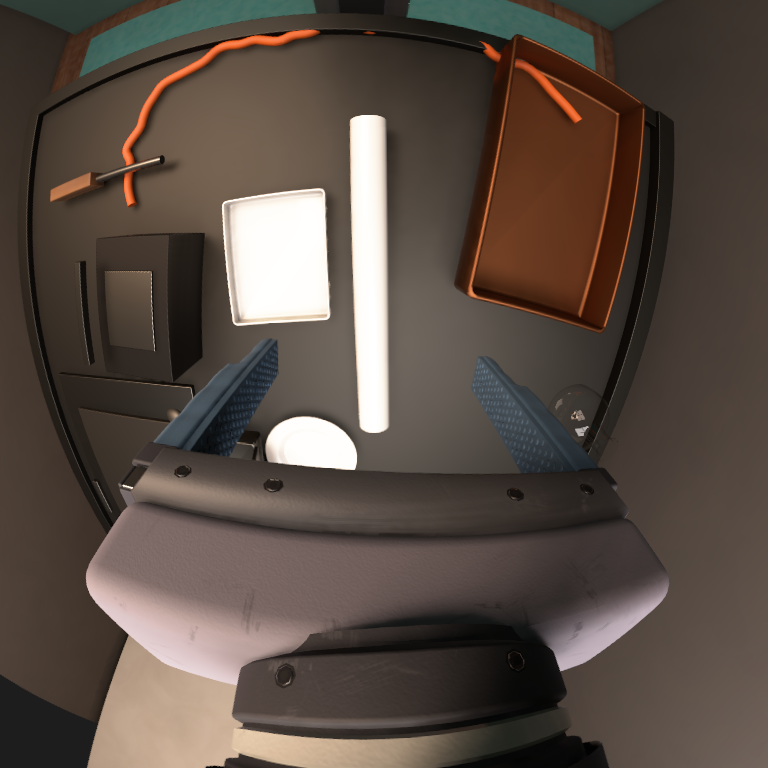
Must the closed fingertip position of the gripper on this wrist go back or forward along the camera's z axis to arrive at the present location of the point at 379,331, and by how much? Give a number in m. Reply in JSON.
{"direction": "forward", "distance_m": 0.266}

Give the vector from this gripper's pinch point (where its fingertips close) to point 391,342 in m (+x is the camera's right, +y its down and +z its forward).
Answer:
(0.016, -0.055, 0.325)

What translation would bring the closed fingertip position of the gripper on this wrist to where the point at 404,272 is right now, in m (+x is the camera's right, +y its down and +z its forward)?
(0.036, -0.159, 0.277)

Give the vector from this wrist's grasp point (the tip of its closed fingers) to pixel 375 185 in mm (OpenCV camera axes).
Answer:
(-7, -253, 175)

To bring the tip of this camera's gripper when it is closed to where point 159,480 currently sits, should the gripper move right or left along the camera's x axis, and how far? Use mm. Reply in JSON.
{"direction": "left", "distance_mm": 50}

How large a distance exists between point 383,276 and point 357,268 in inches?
1.51

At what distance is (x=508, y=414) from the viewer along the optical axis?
0.514 feet

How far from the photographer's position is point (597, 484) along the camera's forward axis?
7.8 centimetres

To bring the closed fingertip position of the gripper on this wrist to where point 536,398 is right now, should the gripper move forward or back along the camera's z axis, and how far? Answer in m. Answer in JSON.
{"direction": "back", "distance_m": 0.054}

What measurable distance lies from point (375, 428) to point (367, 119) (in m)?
0.475

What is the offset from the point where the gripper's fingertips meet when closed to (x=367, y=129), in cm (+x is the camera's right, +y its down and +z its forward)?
(-1.8, -32.8, 13.8)

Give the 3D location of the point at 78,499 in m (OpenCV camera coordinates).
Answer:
(-2.096, 0.792, 1.444)

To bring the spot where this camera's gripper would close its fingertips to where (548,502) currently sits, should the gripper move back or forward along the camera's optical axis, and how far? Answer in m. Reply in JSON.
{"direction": "back", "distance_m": 0.136}

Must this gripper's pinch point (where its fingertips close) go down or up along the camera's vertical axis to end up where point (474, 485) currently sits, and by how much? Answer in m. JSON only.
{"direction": "down", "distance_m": 0.038}

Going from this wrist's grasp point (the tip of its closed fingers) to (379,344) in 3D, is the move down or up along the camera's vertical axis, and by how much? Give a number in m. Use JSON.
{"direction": "up", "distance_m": 0.046}

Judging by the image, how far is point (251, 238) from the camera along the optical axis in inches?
17.52

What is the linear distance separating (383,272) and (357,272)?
3.7cm

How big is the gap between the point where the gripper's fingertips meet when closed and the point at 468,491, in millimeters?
141

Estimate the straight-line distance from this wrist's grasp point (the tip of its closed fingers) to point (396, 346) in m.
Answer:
0.333

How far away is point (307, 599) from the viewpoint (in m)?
0.045
